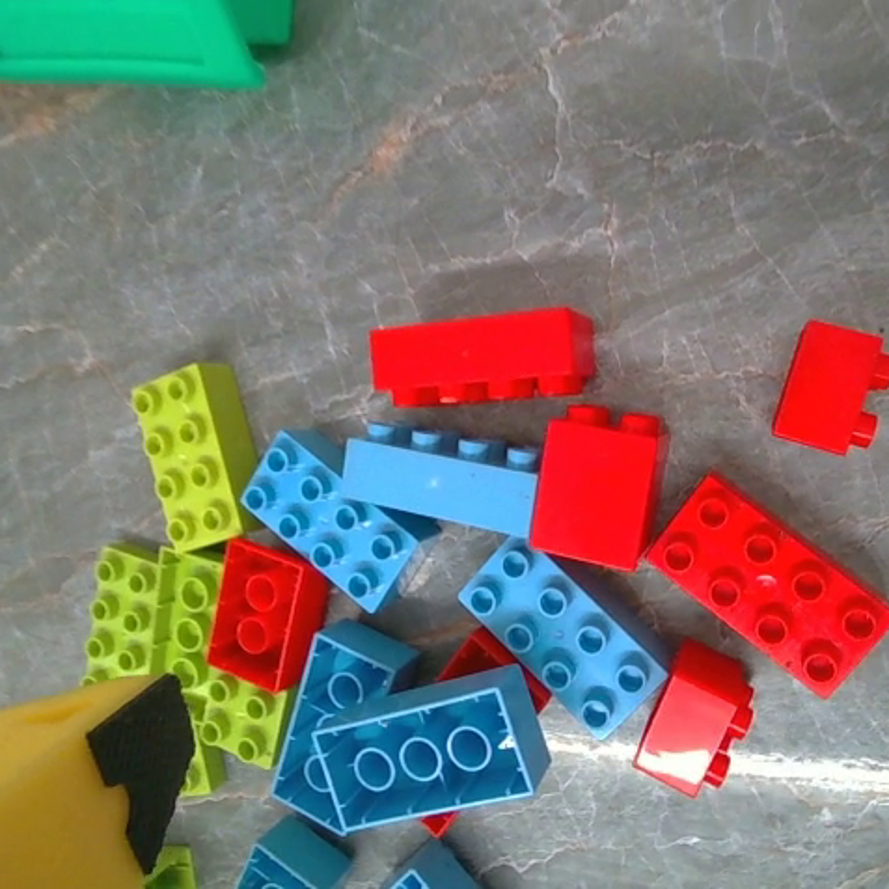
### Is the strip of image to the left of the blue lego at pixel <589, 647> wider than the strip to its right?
yes

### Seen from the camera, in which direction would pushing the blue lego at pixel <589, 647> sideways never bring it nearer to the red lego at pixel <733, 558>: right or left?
left

